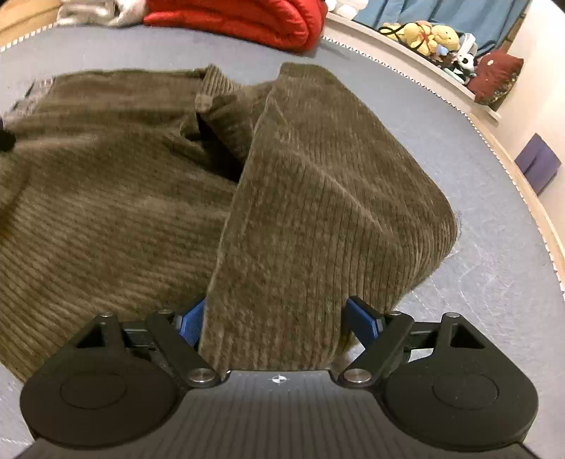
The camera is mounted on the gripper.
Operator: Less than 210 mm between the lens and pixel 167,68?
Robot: no
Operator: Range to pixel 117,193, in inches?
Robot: 7 in
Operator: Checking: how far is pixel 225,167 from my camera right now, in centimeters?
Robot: 23 cm
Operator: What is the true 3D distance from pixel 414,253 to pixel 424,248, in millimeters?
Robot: 18 mm
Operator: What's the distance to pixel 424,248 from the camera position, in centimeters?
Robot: 21 cm
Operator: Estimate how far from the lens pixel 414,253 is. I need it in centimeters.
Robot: 20 cm
